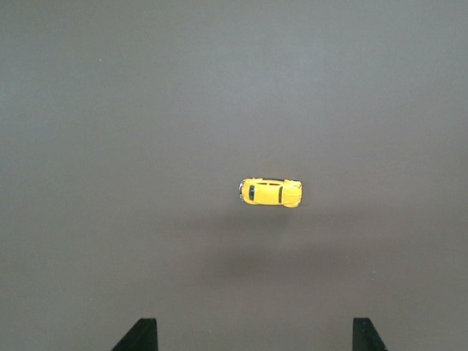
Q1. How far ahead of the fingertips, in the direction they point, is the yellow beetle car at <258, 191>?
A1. 41.0 cm

